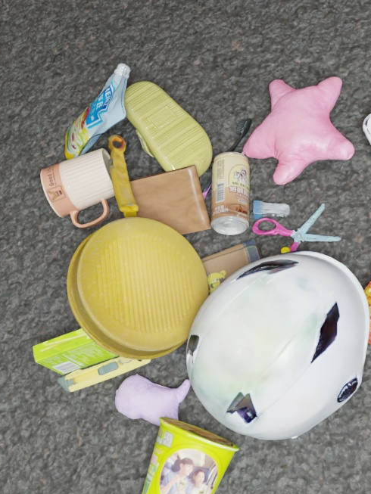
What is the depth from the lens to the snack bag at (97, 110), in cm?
112.0
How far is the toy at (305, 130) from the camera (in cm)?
106.5
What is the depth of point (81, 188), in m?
1.082
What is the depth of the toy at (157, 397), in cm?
98.0
